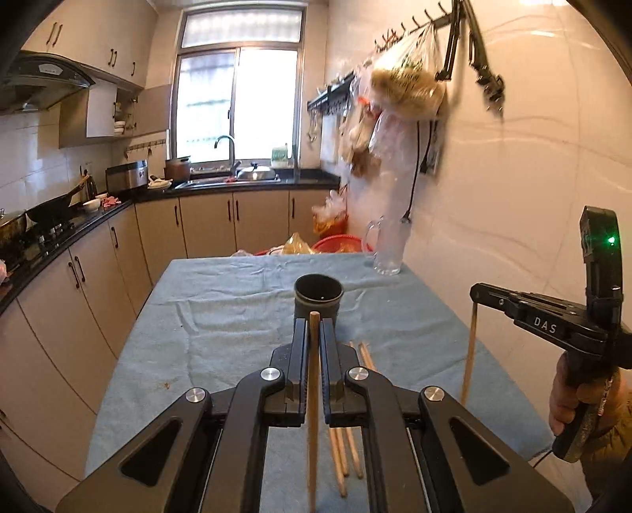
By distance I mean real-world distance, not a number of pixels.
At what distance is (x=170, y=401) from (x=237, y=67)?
233.5 centimetres

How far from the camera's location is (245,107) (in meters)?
1.738

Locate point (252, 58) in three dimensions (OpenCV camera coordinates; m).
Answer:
(-0.550, -1.814, 1.537)

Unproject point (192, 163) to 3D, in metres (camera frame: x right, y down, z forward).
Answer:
(-1.096, -0.888, 1.851)

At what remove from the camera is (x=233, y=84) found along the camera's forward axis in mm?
1595

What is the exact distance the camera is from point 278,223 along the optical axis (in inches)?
63.65

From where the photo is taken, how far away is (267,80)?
1670 millimetres

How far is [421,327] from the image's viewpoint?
46.1cm

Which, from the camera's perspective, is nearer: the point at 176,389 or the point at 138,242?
the point at 176,389

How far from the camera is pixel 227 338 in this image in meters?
0.404

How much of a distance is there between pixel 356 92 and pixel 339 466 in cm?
114.8

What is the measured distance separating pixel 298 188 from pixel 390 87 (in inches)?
41.25

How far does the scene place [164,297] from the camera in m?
0.484

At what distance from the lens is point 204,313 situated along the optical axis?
458mm

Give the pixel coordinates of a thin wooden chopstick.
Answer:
(313, 395)

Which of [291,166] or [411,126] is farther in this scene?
[291,166]

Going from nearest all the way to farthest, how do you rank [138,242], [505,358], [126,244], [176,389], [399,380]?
[176,389] < [399,380] < [505,358] < [126,244] < [138,242]

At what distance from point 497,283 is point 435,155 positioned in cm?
43.9
